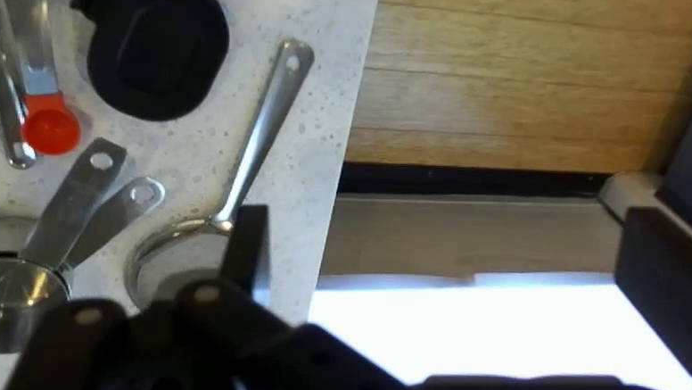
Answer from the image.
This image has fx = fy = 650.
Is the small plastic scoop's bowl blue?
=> No, it's red.
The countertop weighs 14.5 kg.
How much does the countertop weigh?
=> The countertop weighs 14.5 kg.
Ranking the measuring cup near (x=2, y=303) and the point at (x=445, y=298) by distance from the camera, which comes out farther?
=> The point at (x=445, y=298).
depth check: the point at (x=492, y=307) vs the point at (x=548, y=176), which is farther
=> The point at (x=548, y=176).
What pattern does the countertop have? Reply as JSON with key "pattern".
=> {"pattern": "speckled"}
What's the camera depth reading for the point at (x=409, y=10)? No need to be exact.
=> 129 centimetres.
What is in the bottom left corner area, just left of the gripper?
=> It is a metal measuring cup.
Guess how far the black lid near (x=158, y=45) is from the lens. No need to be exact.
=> 27 centimetres.
